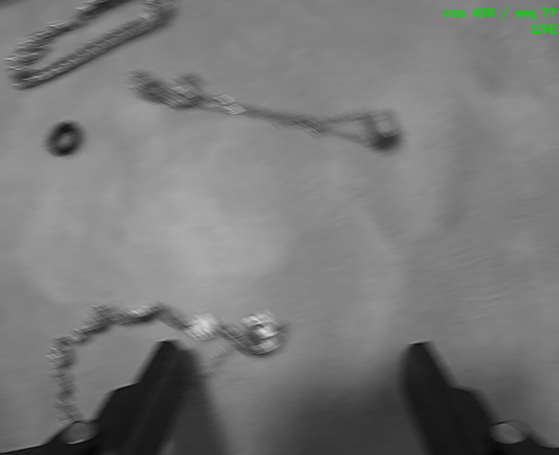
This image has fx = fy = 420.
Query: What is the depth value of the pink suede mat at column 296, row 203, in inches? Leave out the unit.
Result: 5.3
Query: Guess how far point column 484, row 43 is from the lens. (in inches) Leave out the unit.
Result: 6.0
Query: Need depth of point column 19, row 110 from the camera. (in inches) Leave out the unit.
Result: 5.9
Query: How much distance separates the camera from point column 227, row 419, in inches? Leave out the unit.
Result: 4.6
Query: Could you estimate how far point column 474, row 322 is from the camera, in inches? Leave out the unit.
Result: 4.8
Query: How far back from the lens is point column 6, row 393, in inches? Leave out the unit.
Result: 4.7
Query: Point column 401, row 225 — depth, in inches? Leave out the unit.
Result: 5.1
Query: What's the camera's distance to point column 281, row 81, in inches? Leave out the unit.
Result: 5.8
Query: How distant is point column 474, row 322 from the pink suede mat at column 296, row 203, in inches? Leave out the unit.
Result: 2.8
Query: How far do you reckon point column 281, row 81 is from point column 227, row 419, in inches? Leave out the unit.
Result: 4.6
